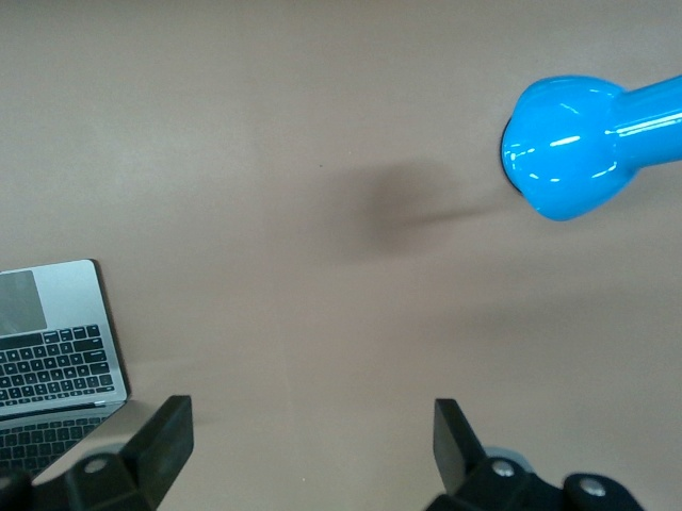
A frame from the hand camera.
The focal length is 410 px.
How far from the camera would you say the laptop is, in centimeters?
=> 57
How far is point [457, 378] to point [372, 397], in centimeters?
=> 13
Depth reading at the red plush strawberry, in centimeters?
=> can't see any red plush strawberry
